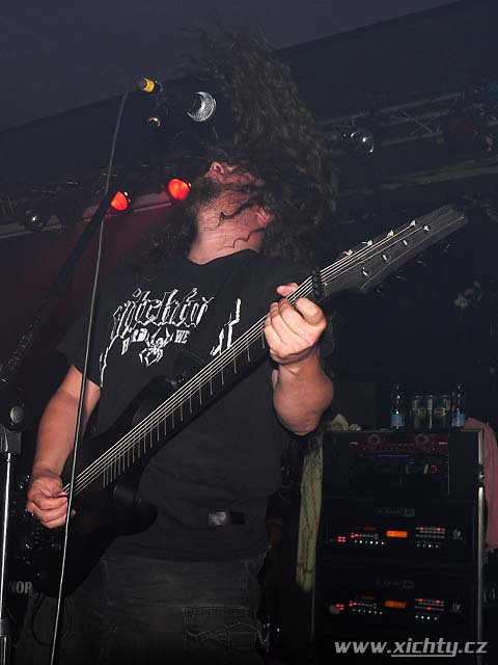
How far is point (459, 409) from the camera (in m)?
3.246
